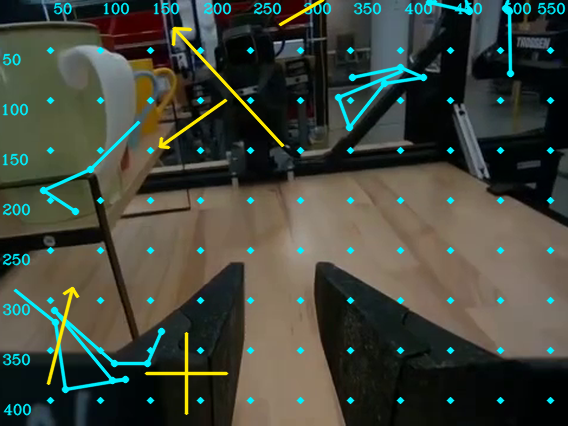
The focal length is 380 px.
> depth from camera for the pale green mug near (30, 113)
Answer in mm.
230 millimetres
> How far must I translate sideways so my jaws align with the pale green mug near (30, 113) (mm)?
left by 144 millimetres
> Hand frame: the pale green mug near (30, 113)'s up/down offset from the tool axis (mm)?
up by 36 millimetres
